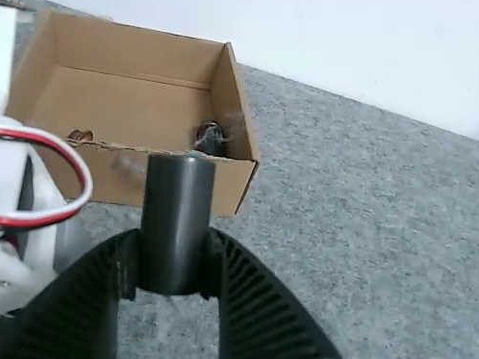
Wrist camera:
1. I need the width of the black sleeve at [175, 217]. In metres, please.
Close to 0.02 metres.
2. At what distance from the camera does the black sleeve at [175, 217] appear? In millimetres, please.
That's 122 millimetres.
